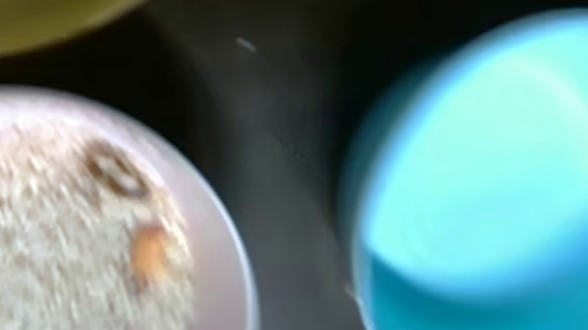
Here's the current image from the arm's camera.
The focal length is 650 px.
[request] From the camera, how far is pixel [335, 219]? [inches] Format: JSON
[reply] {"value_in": 8.6}
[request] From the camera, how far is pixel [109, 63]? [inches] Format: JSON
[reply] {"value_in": 7.3}
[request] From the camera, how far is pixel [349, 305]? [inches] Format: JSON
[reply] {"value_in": 8.9}
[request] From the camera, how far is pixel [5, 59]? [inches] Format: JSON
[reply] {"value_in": 7.0}
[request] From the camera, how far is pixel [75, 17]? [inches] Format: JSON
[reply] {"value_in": 6.7}
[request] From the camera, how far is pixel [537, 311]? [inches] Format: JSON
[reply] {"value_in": 9.1}
